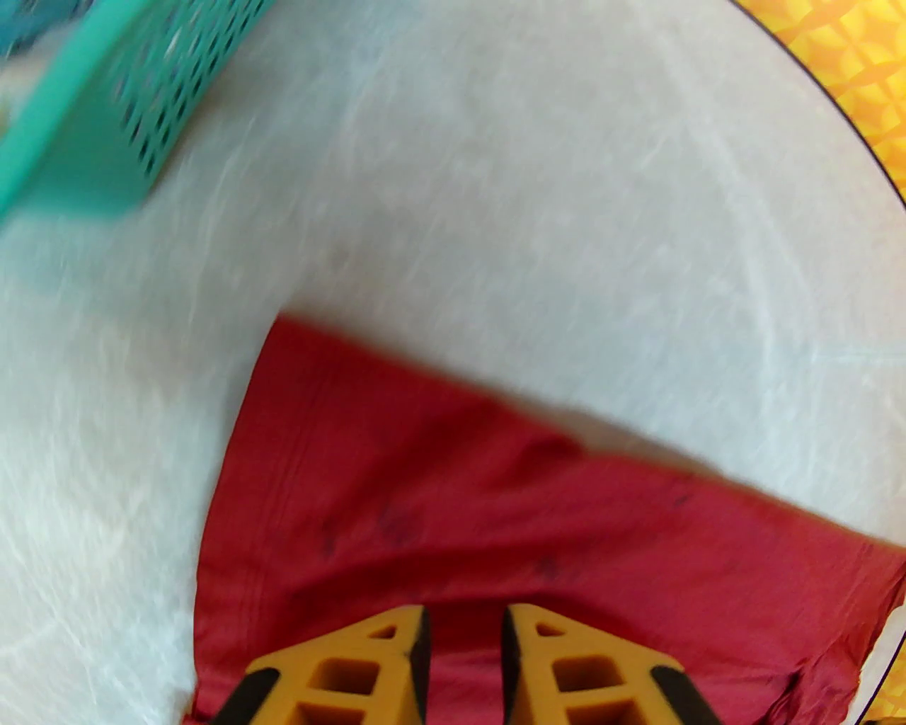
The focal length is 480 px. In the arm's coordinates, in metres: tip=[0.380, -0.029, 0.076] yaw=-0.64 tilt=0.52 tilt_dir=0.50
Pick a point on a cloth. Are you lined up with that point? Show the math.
Cloth: pixel (376, 484)
Going straight down, the gripper lands at: (382, 512)
Gap right in the image ≈ -0.001 m
Gap up in the image ≈ 0.010 m
Image right, in the arm's axes = (cos(yaw), sin(yaw)) = (cos(-0.64), sin(-0.64)) = (0.802, -0.597)
Image up, in the arm's axes = (-sin(yaw), cos(yaw)) = (0.597, 0.802)
Move = gap right × image right + gap up × image up = -0.001 × (0.802, -0.597) + 0.010 × (0.597, 0.802) = (0.005, 0.009) m
Target = tip + move = (0.380, -0.029) + (0.005, 0.009) = (0.385, -0.020) m
Distance to move = √(0.005² + 0.009²) = 0.010 m
Lined up (within 0.02 m)? 0.010 < 0.02, so yes
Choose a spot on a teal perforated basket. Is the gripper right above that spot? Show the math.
Teal perforated basket: pixel (89, 144)
Going straight down, the gripper lands at: (382, 512)
Gap right in the image ≈ -0.082 m
Gap up in the image ≈ 0.100 m
Image right, in the arm's axes = (cos(yaw), sin(yaw)) = (cos(-0.64), sin(-0.64)) = (0.802, -0.597)
Image up, in the arm's axes = (-sin(yaw), cos(yaw)) = (0.597, 0.802)
Move = gap right × image right + gap up × image up = -0.082 × (0.802, -0.597) + 0.100 × (0.597, 0.802) = (-0.006, 0.129) m
Target = tip + move = (0.380, -0.029) + (-0.006, 0.129) = (0.374, 0.100) m
Distance to move = √((-0.006)² + 0.129²) = 0.129 m
Lined up (within 0.02 m)? 0.129 ≥ 0.02, so no
